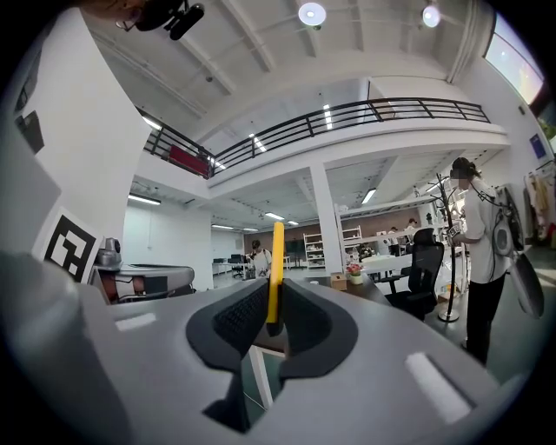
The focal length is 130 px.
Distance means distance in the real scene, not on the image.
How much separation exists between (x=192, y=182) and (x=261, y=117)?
3820 millimetres

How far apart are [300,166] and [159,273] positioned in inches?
80.18

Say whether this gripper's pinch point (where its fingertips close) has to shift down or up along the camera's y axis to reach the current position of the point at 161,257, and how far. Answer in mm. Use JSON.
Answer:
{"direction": "down", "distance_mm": 891}

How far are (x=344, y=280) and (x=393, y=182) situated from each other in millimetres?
3648

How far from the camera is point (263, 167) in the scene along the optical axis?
7.118 feet

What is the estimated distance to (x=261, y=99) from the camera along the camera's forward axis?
2633 mm

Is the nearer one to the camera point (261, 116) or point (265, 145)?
point (265, 145)

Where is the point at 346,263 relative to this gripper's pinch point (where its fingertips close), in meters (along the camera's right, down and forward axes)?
(0.894, 0.528, 1.386)

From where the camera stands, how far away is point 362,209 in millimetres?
1553

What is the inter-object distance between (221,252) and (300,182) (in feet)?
14.600

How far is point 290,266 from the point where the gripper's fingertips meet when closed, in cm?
622.7

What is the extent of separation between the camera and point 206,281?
3.502 m

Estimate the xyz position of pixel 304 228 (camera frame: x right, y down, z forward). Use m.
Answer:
(1.266, 0.451, 5.765)

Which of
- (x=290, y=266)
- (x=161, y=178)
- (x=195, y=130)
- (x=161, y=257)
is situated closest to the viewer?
(x=161, y=178)

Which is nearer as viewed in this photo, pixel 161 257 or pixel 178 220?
pixel 161 257

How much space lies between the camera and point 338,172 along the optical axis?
2.475 metres

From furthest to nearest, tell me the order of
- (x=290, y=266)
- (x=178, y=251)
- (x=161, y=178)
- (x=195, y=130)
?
(x=290, y=266) > (x=195, y=130) > (x=178, y=251) > (x=161, y=178)

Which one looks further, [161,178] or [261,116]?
[261,116]

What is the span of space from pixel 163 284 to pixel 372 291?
3.905 feet

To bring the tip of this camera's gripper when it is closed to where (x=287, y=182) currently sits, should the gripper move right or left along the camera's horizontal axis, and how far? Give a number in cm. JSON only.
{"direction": "right", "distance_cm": 24.0}

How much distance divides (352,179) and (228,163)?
302.9 cm

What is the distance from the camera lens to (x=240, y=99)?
298.8cm

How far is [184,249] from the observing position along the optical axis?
3080 mm

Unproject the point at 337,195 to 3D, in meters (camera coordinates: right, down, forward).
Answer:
(1.820, -0.685, 3.640)

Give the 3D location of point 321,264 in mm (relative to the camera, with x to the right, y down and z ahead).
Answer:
(2080, 2127, 5588)

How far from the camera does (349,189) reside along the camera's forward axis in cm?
330.6

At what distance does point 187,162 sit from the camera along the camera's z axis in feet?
8.203
